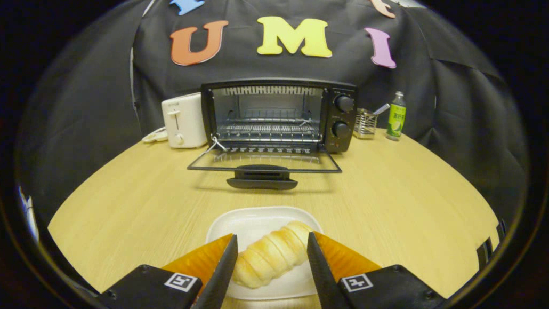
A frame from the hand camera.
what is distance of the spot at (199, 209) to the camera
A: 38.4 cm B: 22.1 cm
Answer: B
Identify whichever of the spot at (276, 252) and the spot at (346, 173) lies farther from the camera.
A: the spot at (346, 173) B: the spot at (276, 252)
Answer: A
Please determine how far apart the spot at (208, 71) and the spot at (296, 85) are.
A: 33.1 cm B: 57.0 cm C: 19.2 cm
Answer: B
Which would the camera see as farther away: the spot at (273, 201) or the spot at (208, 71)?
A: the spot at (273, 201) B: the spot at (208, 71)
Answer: B
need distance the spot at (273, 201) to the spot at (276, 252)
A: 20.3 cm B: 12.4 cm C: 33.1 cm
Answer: B
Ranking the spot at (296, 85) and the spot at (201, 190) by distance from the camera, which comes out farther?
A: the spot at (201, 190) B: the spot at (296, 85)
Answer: B
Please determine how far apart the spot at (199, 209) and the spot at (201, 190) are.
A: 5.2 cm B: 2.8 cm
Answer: A
